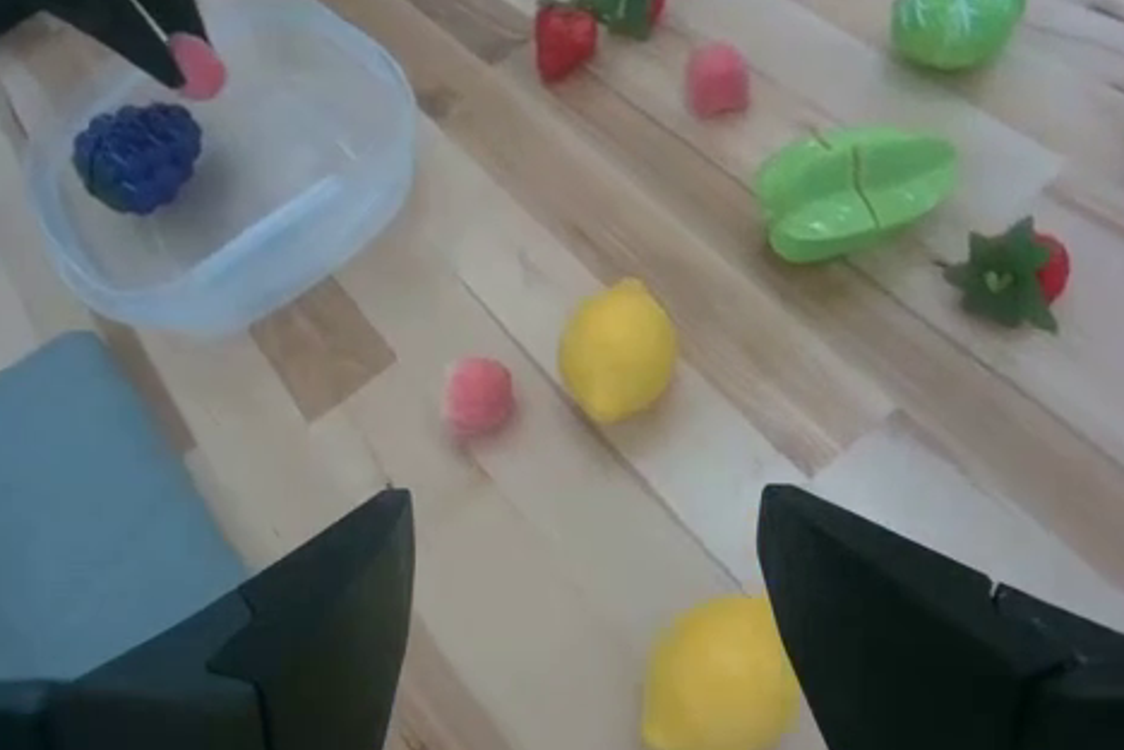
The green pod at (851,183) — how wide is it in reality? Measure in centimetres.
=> 4.6
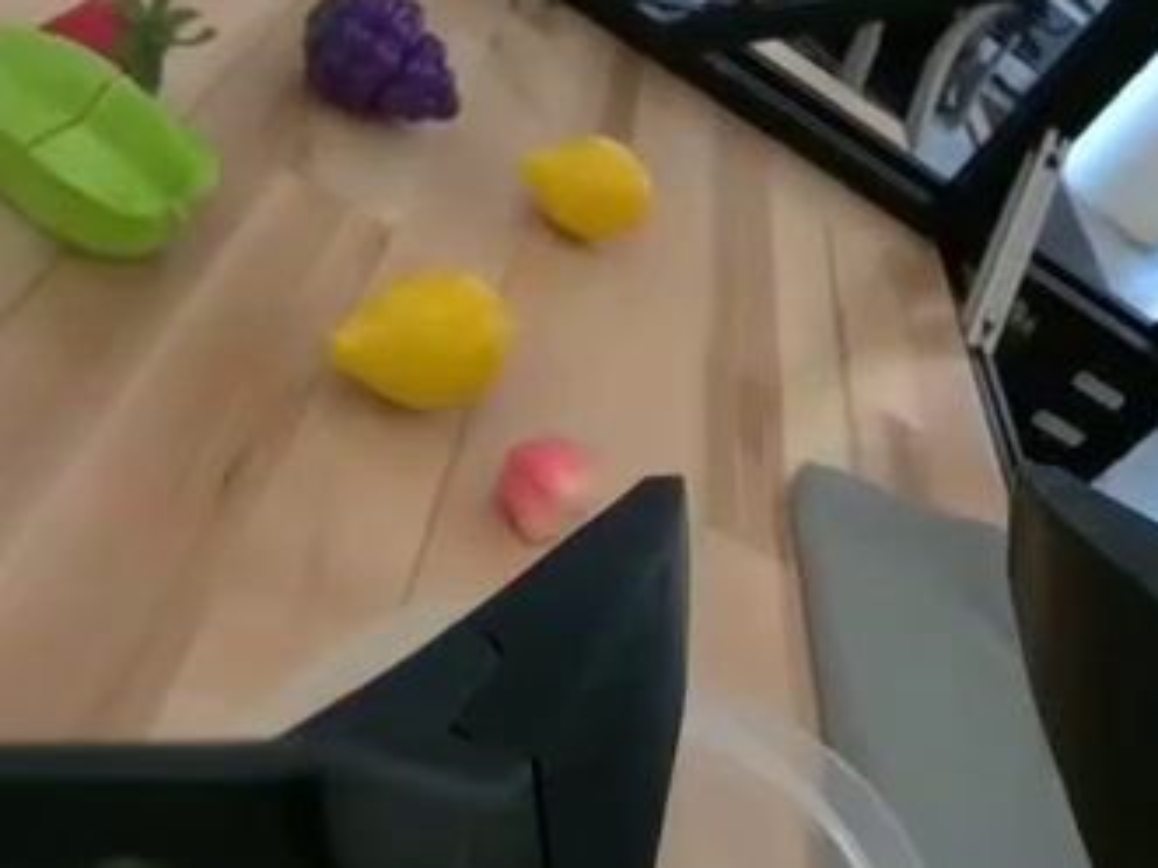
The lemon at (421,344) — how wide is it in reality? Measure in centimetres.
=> 4.3
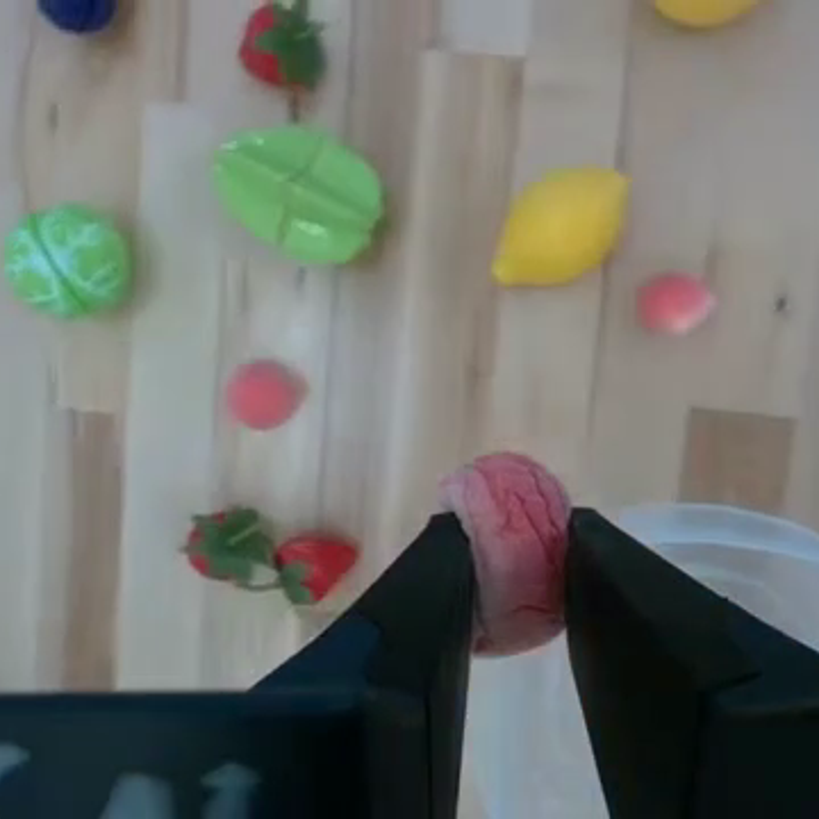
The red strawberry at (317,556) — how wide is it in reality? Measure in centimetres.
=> 3.1
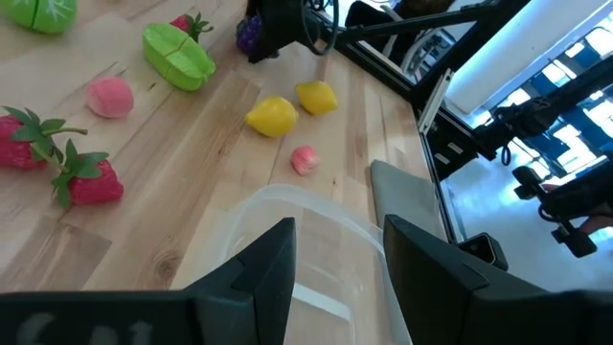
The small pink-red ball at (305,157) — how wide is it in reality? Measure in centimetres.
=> 3.0
